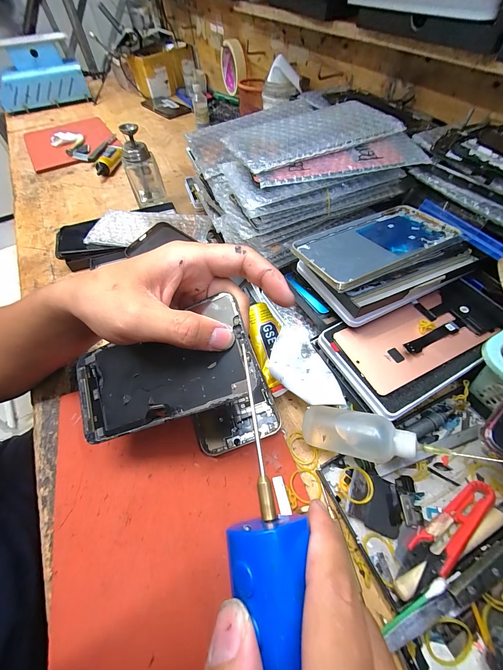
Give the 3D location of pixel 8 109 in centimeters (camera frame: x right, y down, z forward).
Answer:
(-66.0, -61.5, 71.7)

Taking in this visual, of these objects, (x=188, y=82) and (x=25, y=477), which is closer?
(x=25, y=477)

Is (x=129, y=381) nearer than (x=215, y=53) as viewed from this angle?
Yes

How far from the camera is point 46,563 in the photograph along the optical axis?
8.14 inches

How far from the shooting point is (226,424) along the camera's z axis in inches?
9.91

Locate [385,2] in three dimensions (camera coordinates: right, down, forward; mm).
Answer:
(128, -318, 251)

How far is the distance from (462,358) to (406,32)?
332 mm

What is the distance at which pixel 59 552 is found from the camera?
20.7 centimetres

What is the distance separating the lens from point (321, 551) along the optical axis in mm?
110

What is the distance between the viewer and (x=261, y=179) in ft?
0.821

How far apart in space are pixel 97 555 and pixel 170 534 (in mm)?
56

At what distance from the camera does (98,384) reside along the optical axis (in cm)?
21.9

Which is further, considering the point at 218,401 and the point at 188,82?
the point at 188,82

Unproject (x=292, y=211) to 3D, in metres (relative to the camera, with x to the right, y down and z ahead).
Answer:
(0.042, -0.127, 0.271)

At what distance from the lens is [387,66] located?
0.341 m

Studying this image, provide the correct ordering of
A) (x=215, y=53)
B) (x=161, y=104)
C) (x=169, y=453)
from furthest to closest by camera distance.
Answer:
(x=161, y=104) → (x=215, y=53) → (x=169, y=453)

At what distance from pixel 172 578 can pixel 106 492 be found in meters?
0.088

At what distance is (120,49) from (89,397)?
3.350 feet

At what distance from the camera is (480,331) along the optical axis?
0.259 meters

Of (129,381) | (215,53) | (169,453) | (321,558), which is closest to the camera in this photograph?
(321,558)

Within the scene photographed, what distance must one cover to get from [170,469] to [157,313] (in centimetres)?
15.5

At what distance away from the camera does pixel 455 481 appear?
8.89 inches

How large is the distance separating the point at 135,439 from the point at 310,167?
311 millimetres
